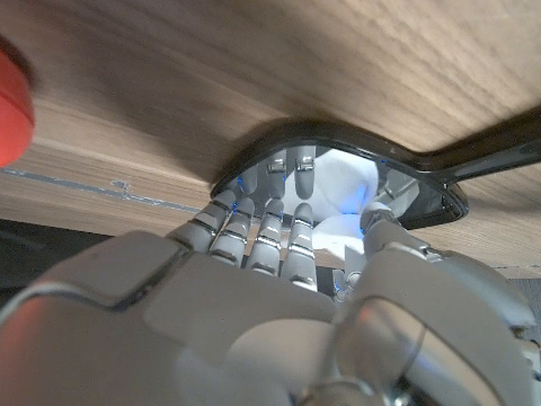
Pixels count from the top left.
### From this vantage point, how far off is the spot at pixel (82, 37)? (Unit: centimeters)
9.2 centimeters

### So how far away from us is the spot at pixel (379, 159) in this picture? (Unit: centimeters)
12.5 centimeters

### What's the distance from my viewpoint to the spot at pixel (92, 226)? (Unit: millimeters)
393 millimeters

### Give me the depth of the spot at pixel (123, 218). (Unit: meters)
0.329 meters

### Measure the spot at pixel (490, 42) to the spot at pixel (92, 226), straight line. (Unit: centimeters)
46.9 centimeters

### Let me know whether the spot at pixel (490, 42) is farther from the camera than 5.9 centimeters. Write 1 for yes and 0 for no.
1

